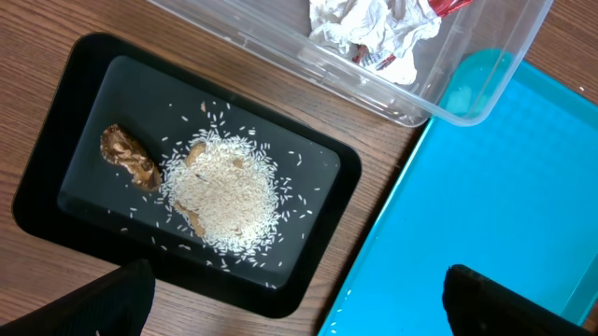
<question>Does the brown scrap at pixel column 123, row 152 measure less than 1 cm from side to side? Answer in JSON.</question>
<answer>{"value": false}</answer>
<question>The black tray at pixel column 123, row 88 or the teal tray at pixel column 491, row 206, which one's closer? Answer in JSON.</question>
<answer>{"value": "black tray"}</answer>
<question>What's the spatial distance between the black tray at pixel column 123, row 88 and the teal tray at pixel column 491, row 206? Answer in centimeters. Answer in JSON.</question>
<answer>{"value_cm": 41.3}</answer>
